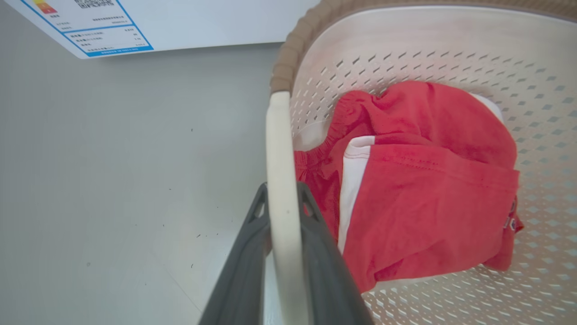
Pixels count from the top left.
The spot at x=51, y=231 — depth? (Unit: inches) 9.0 inches.
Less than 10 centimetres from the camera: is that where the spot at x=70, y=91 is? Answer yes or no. No.
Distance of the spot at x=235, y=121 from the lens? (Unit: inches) 9.5 inches.
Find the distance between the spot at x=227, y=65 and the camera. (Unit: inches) 9.6 inches.
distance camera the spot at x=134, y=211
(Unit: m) 0.232 metres.
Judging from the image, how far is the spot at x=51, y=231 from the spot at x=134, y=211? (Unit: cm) 9.8 centimetres.
